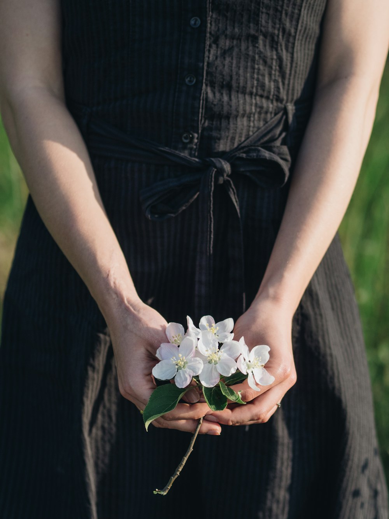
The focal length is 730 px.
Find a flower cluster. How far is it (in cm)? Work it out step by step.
Location: (209, 355)
Edge pixels: (158, 350), (267, 361)
Apparent size = sqrt((267 - 158)^2 + (361 - 350)^2) = 110 px
Physical size ≈ 10.1 cm
Distance from the camera = focal length * physical size / apparent size = 730 * 10.1 / 110 = 67.0 cm
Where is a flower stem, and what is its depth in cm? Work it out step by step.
Location: (181, 463)
Edge pixels: (163, 495), (202, 417)
Apparent size = sqrt((202 - 163)^2 + (495 - 417)^2) = 87 px
Physical size ≈ 8.2 cm
Distance from the camera = focal length * physical size / apparent size = 730 * 8.2 / 87 = 68.8 cm
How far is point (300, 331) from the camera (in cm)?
84.6
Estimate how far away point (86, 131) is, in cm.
82.5
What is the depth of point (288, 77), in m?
0.819
